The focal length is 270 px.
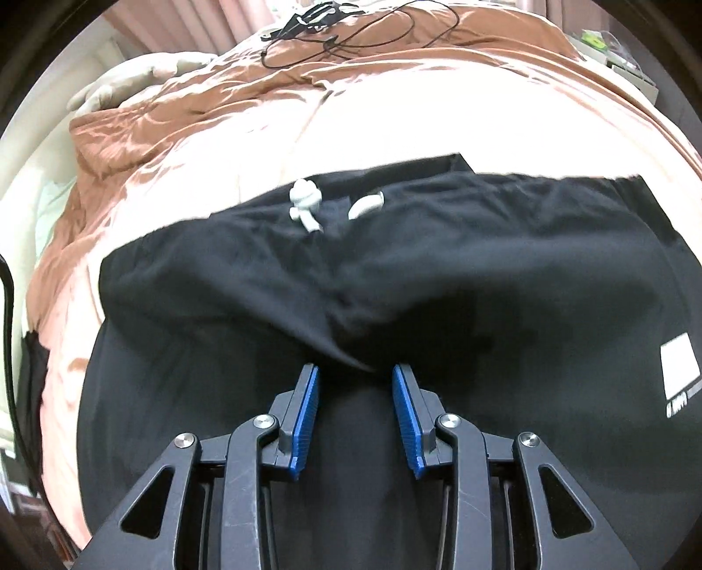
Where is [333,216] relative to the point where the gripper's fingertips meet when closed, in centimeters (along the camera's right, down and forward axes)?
(-1.2, -8.0, 0.7)

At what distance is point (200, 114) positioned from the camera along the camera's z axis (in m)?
0.377

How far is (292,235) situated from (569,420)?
0.156m

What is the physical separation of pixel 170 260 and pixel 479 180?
0.168 meters

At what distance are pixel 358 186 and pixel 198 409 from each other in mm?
152

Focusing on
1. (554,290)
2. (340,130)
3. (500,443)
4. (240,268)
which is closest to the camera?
(500,443)

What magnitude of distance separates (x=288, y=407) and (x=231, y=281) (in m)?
0.065

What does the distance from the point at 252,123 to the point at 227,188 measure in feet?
0.486

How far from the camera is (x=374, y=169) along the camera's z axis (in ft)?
0.475

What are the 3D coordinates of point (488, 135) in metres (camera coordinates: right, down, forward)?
(0.106, -0.130, 0.165)

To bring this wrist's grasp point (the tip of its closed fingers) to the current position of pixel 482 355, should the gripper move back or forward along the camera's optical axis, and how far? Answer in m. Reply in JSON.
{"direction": "back", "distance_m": 0.026}

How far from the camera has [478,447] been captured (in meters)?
0.064

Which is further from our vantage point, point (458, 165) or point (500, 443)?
point (458, 165)

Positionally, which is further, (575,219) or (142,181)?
(142,181)

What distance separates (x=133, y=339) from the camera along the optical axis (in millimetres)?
132

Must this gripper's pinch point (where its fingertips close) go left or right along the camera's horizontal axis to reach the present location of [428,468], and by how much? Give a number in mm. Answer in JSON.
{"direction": "right", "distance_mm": 19}

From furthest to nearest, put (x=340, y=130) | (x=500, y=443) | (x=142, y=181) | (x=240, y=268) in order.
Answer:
1. (x=142, y=181)
2. (x=340, y=130)
3. (x=240, y=268)
4. (x=500, y=443)

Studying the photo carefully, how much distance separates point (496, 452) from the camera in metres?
0.063

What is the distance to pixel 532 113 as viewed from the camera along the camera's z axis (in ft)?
0.552

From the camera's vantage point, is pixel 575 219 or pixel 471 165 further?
pixel 471 165

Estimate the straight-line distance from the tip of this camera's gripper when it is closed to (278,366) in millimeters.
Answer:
38

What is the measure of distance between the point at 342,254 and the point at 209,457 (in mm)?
98

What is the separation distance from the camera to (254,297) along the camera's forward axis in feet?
0.380

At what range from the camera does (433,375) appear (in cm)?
10.9

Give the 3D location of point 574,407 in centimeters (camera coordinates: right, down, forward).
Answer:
(9.3, 4.5, 8.0)

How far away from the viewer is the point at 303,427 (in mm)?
80

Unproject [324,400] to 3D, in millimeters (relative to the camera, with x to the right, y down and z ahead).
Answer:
(-13, 43, 112)
